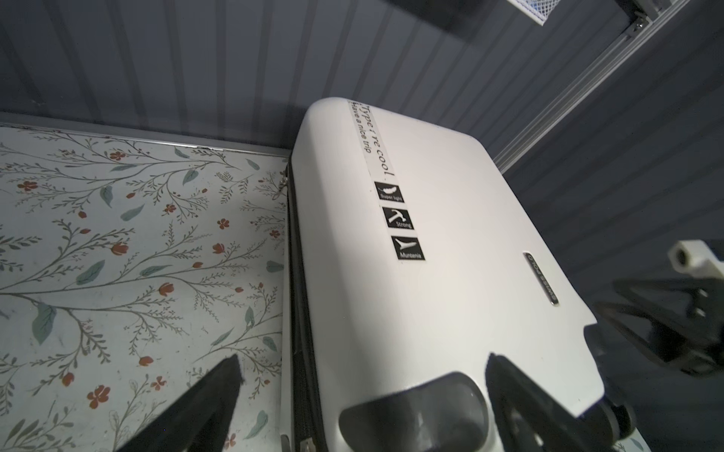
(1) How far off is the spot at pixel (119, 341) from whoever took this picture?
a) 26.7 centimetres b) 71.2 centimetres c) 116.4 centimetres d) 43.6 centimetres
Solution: a)
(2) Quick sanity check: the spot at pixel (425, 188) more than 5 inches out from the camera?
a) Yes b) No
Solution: a)
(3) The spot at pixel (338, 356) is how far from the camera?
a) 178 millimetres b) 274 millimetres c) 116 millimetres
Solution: a)
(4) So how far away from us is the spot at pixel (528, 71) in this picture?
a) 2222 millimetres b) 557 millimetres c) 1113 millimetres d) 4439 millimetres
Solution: b)
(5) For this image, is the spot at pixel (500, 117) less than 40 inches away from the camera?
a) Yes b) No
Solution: a)
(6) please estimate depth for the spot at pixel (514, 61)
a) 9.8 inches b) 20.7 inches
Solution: b)
